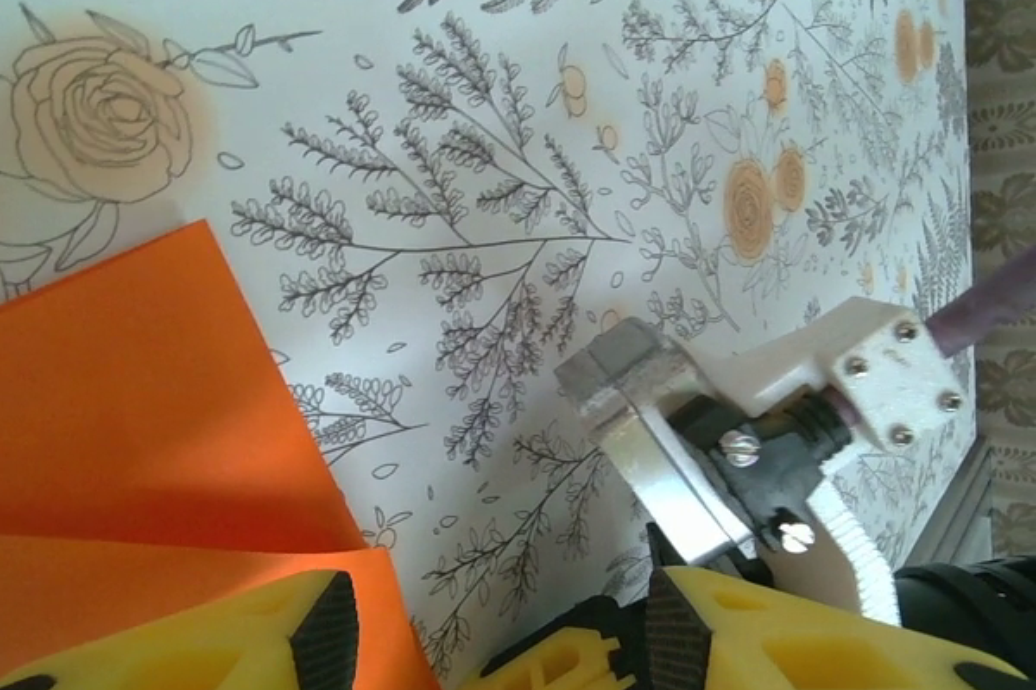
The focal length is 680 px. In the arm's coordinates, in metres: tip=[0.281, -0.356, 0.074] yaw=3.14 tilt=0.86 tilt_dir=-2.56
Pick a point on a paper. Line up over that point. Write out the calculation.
Paper: at (123, 437)
Going straight down, the gripper lands at: (303, 521)
Offset right in the image ≈ -0.032 m
Offset up in the image ≈ 0.021 m
Image right, in the arm's axes = (cos(yaw), sin(yaw)) = (cos(3.14), sin(3.14)) = (-1.000, 0.002)
Image up, in the arm's axes = (-sin(yaw), cos(yaw)) = (-0.002, -1.000)
Move = offset right * image right + offset up * image up = -0.032 * (-1.000, 0.002) + 0.021 * (-0.002, -1.000) = (0.032, -0.021) m
Target = tip + move = (0.281, -0.356) + (0.032, -0.021) = (0.313, -0.377) m
Length of the move = sqrt(0.032^2 + (-0.021)^2) = 0.038 m
Already lined up (within 0.02 m)? 0.038 >= 0.02, so no
